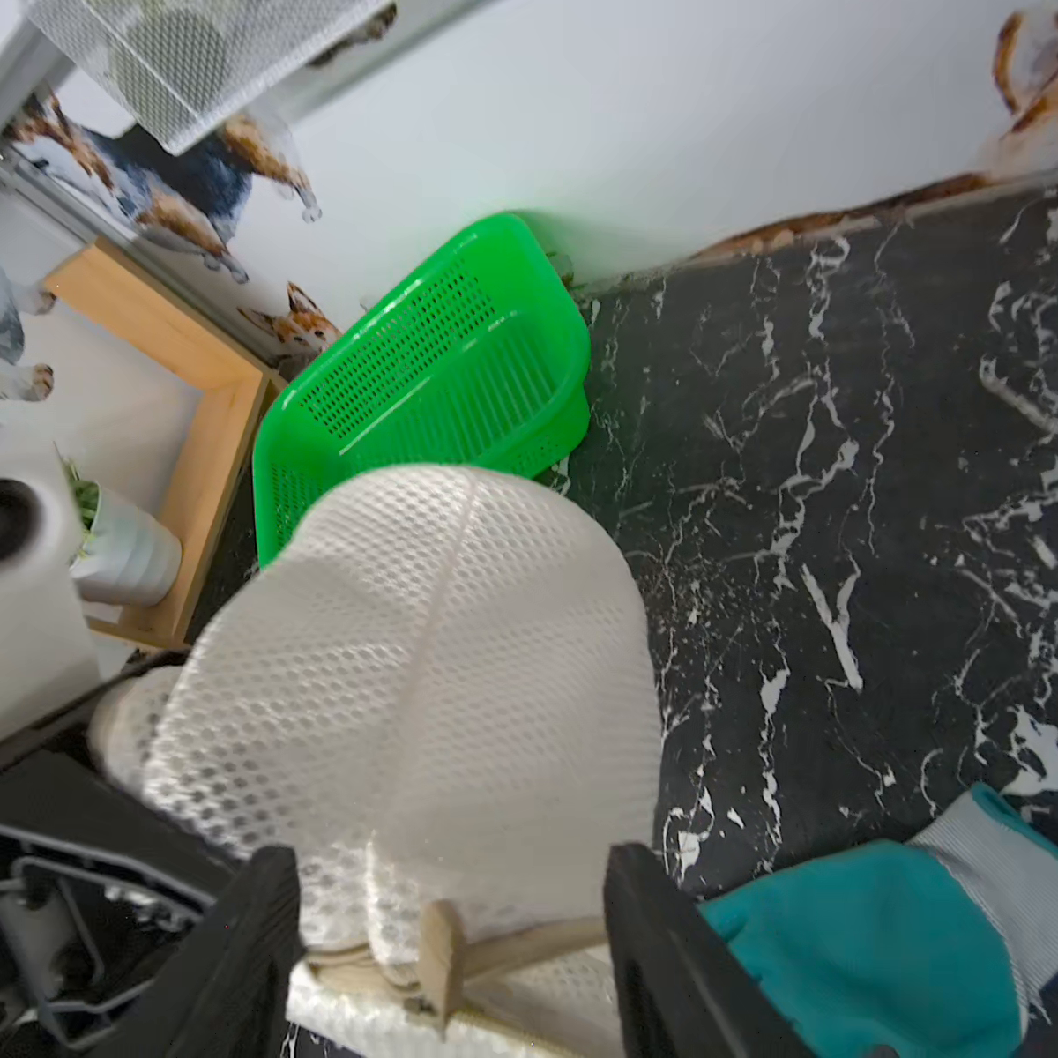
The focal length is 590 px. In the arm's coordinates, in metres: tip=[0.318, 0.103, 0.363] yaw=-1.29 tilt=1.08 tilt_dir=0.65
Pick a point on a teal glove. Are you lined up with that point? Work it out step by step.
Teal glove: at (897, 945)
Where the gripper would land, going straight down: (784, 888)
Gap right in the picture: about 0.047 m
Gap up in the picture: about -0.023 m
Picture right, in the arm's axes = (cos(yaw), sin(yaw)) = (cos(-1.29), sin(-1.29)) = (0.277, -0.961)
Picture up, in the arm's axes = (-sin(yaw), cos(yaw)) = (0.961, 0.277)
Move = gap right * picture right + gap up * picture up = 0.047 * (0.277, -0.961) + (-0.023) * (0.961, 0.277) = (-0.009, -0.052) m
New position = tip + move = (0.318, 0.103) + (-0.009, -0.052) = (0.309, 0.051) m
Length of the move = sqrt((-0.009)^2 + (-0.052)^2) = 0.053 m
Lined up (within 0.02 m)? 0.053 >= 0.02, so no
